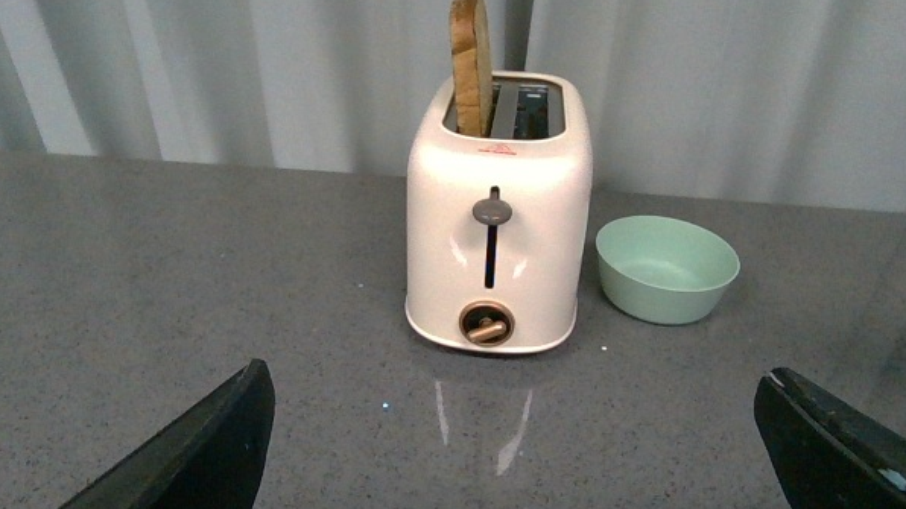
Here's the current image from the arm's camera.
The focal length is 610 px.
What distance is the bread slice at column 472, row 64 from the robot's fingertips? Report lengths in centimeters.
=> Roughly 34.9 cm.
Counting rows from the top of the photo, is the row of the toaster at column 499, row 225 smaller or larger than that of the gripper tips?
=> Smaller.
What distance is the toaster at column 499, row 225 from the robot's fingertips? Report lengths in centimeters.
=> Roughly 28.8 cm.
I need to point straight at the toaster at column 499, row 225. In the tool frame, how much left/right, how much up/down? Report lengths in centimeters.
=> Right: 1.9 cm and down: 10.6 cm.
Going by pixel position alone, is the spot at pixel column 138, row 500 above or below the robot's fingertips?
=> Below.
